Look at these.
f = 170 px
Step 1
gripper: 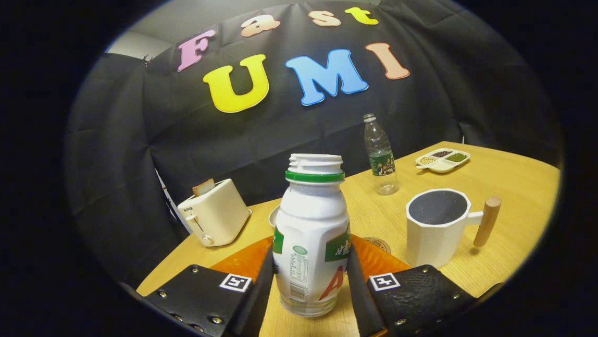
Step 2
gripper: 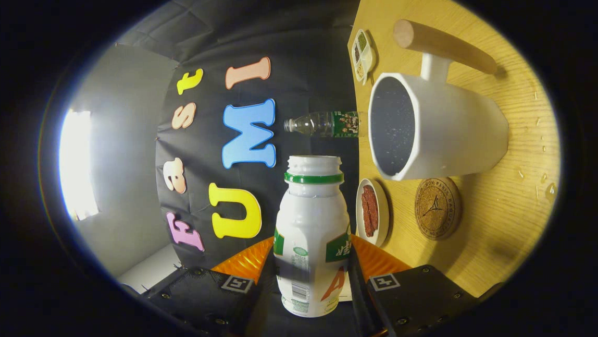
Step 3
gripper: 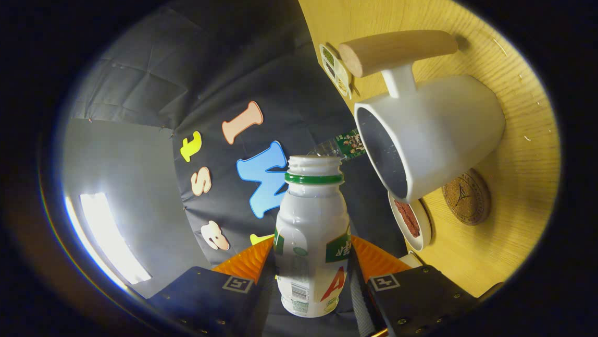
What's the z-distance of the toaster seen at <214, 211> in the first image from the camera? approximately 35.7 cm
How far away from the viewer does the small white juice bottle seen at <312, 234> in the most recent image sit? approximately 8.6 cm
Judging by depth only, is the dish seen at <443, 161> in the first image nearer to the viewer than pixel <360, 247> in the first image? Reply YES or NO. NO
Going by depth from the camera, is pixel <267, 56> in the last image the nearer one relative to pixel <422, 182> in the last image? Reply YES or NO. NO
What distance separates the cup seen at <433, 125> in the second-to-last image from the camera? approximately 5.1 cm
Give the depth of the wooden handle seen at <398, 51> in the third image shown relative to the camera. approximately 4.4 cm
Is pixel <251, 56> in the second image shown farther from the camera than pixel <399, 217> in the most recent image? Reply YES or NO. YES
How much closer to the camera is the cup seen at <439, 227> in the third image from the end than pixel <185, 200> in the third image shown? 98.5 cm
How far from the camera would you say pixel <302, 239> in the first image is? approximately 8.6 cm
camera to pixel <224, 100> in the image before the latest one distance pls approximately 80.7 cm
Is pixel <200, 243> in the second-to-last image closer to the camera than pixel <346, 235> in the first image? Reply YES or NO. NO
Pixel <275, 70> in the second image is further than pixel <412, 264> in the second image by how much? approximately 58.6 cm
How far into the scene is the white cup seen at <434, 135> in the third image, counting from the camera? approximately 5.5 cm
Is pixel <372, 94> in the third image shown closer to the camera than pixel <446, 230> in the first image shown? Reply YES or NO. NO
